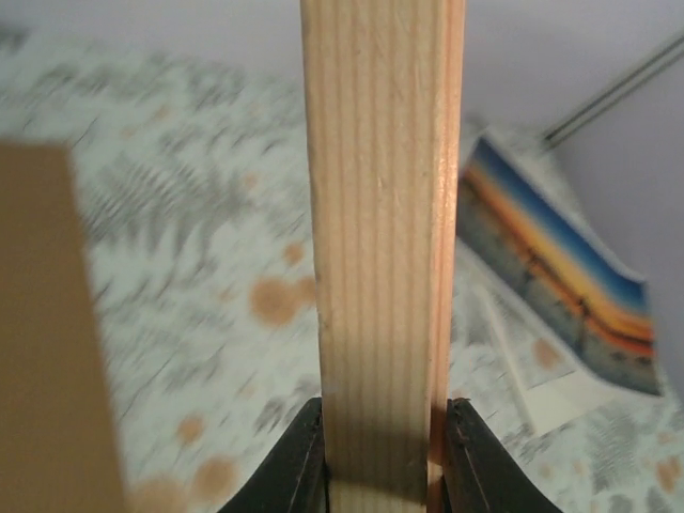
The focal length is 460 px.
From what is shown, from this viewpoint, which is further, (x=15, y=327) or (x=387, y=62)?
(x=15, y=327)

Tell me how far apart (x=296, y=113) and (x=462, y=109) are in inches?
12.59

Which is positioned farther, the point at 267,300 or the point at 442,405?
the point at 267,300

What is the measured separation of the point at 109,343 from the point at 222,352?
77 millimetres

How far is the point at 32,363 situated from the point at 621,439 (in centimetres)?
64.7

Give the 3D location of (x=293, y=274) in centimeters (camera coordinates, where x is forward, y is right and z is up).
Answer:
(42.7, -4.3, -1.6)

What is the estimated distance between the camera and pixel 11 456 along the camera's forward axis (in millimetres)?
272

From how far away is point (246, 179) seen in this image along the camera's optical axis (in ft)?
1.463

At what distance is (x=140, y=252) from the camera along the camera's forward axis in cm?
36.2

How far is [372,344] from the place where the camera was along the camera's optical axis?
0.249 ft

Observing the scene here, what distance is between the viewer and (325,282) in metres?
0.074

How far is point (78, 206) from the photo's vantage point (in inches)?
13.91

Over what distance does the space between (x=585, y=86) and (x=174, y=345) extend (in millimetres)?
765

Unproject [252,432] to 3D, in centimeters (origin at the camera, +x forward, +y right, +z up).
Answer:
(34.6, -6.5, -13.0)

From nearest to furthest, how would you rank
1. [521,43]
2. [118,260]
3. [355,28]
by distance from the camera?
[355,28]
[118,260]
[521,43]

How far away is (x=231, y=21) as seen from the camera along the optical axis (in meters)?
0.448

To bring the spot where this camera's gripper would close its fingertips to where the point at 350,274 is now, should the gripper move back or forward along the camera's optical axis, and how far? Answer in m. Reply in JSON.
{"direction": "back", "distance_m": 0.022}

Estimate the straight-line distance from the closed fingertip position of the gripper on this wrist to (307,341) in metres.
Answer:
0.313

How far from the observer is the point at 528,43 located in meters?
0.604

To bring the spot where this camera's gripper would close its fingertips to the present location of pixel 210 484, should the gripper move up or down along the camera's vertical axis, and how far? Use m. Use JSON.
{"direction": "down", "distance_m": 0.119}

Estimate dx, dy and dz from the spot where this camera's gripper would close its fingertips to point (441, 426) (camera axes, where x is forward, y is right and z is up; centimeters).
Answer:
(-1.5, 0.8, 0.4)

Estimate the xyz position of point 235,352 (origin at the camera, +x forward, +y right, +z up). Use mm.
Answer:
(367, -82, -74)

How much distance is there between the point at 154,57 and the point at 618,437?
698 mm

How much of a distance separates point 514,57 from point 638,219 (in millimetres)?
377

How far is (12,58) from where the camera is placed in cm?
37.7

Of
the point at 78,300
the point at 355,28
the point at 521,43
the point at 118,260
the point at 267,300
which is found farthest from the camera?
the point at 521,43

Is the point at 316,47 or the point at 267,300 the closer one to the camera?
the point at 316,47
